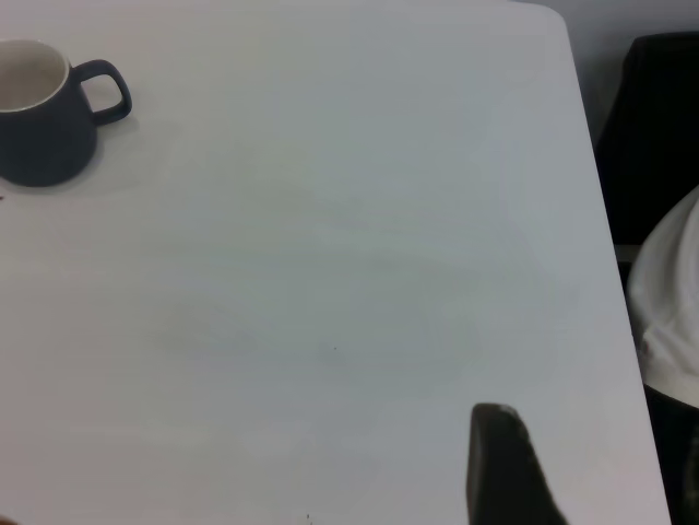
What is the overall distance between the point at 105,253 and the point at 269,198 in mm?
140

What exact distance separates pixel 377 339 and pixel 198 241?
16.6 centimetres

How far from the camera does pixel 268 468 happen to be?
453 mm

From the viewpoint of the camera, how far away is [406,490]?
1.489 feet

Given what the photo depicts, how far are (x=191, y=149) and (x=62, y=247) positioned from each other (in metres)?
0.14

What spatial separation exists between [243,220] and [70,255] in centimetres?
13.7

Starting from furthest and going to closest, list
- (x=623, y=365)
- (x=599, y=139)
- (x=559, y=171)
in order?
(x=599, y=139), (x=559, y=171), (x=623, y=365)

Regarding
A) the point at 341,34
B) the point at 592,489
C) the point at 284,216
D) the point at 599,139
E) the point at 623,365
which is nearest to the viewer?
the point at 592,489

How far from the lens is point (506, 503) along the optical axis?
0.290ft

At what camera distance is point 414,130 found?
62.4cm

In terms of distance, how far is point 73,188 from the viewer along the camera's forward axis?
0.56 m

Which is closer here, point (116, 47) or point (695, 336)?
point (116, 47)

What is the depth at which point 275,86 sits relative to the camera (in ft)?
2.09

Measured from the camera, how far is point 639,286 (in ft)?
2.48

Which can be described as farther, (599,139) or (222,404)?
(599,139)

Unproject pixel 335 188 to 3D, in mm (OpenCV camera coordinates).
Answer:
(-7, -70, 581)

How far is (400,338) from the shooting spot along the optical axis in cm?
51.2

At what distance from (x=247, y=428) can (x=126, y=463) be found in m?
0.08

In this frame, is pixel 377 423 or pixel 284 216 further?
pixel 284 216

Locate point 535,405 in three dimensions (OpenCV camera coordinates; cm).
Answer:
(14.2, 10.1, 49.4)

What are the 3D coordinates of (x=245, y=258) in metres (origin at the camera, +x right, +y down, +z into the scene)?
(-0.079, -0.008, 0.536)

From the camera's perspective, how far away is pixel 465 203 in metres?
0.58

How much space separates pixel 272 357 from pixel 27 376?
0.17 m
